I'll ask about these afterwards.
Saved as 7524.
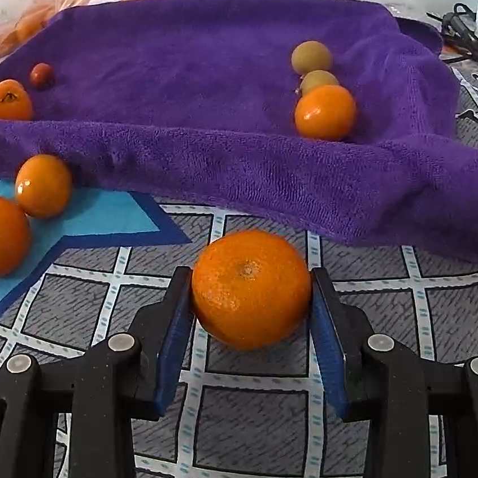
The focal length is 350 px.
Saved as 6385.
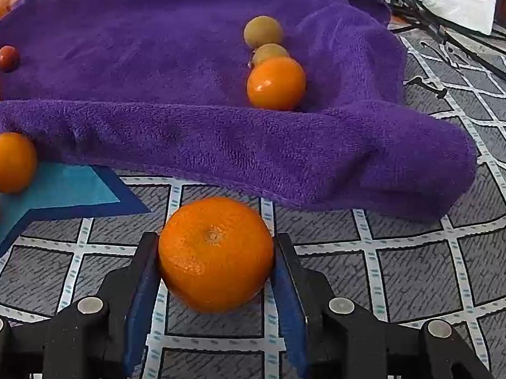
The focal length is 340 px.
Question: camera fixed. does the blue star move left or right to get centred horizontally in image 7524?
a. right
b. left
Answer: a

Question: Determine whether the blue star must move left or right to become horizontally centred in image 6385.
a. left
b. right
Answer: b

